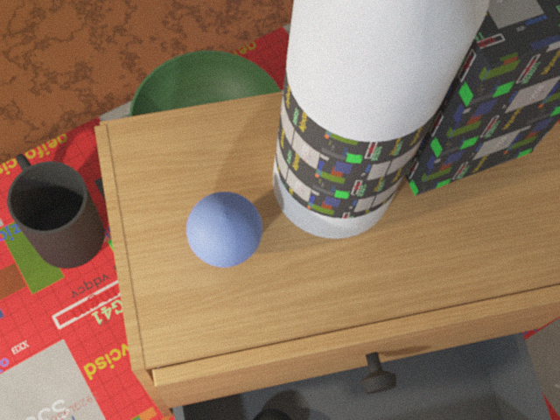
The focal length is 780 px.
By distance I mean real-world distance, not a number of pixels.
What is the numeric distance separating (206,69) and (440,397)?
0.427m

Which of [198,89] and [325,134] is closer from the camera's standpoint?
[325,134]

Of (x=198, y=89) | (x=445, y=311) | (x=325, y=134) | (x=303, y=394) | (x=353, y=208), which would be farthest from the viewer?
(x=198, y=89)

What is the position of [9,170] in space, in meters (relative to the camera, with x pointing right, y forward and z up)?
(-0.292, 0.845, 0.043)

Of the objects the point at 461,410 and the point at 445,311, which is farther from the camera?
the point at 461,410

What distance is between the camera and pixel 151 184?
0.563 m

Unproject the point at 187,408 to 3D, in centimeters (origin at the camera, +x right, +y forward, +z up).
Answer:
(-8.9, 75.4, -19.1)

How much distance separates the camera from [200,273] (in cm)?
54.1

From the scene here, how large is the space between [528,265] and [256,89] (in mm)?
407

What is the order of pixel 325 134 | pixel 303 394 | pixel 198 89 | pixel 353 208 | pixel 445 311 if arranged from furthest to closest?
pixel 198 89 > pixel 303 394 > pixel 445 311 > pixel 353 208 > pixel 325 134

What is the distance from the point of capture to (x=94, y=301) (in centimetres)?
79.8

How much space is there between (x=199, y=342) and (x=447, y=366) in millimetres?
347

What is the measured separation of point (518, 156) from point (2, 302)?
521 millimetres

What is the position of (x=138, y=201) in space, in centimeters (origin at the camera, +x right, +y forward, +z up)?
(-10.1, 55.8, 0.6)

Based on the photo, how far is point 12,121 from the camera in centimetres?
156.3

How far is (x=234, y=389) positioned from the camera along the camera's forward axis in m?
0.614

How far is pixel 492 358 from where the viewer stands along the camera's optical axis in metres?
0.767

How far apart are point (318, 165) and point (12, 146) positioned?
48.15 inches

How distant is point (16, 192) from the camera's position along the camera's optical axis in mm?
734

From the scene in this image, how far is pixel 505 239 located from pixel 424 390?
26.2 centimetres

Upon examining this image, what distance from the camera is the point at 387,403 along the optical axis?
76.6 centimetres

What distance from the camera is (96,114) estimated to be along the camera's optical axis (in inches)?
62.19

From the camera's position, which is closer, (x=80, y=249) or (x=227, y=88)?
(x=80, y=249)
